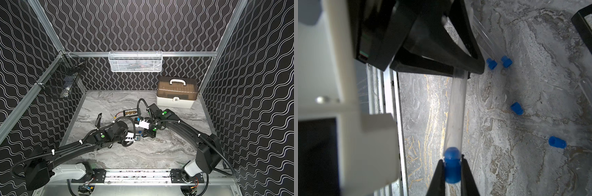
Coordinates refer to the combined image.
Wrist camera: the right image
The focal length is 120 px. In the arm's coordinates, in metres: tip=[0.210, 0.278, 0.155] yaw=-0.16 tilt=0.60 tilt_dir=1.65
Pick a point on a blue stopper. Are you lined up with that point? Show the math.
Blue stopper: at (452, 169)
Going straight down, the gripper lands at: (456, 167)
Gap right in the picture ≈ -0.001 m
Gap up in the picture ≈ 0.003 m
Picture right, in the arm's axes = (cos(yaw), sin(yaw)) = (cos(-0.16), sin(-0.16)) = (0.987, -0.159)
Picture up, in the arm's axes = (-sin(yaw), cos(yaw)) = (0.159, 0.987)
Move = gap right × picture right + gap up × picture up = -0.001 × (0.987, -0.159) + 0.003 × (0.159, 0.987) = (-0.001, 0.003) m
New position = tip + move = (0.210, 0.278) + (-0.001, 0.003) = (0.209, 0.281) m
Distance to move = √((-0.001)² + 0.003²) = 0.003 m
Lined up (within 0.02 m)? 0.003 < 0.02, so yes
